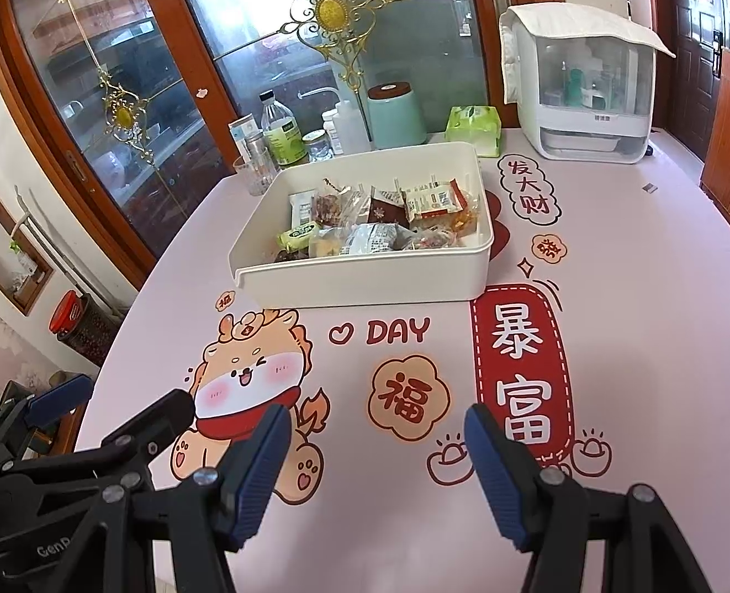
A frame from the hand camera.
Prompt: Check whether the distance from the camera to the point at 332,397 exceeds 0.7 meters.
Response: no

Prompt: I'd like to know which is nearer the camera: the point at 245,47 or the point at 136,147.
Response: point at 245,47

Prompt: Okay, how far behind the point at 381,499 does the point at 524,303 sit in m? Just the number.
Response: 0.092

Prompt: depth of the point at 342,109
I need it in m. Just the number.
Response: 0.618

